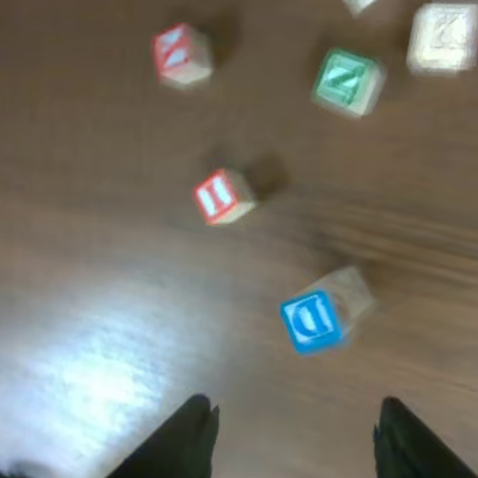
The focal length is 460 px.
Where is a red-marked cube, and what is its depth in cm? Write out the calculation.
Position in the image: (226, 199)
Edge pixels: (201, 208), (247, 184)
Apparent size = √((247 − 201)² + (208 − 184)²) = 52 px
Actual size ≈ 4.1 cm
Distance = focal length × actual size / apparent size = 460 × 4.1 / 52 = 36.3 cm
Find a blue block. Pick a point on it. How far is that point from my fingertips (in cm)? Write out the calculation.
Where the fingertips would meet: pixel (291, 420), depth ≈ 9.5 cm
Blue block: pixel (306, 312), depth ≈ 24.7 cm
Forward = object depth − fingertip depth = 24.7 − 9.5 = 15.2 cm
Right of the fingertips ≈ 0.8 cm
Down from the fingertips ≈ -0.2 cm
Straight-line distance = √(forward² + right² + down²) = √(15.2² + 0.8² + (-0.2)²) = 15.2 cm
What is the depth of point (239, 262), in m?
0.37
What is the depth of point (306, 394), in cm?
35.8
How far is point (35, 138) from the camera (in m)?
0.45
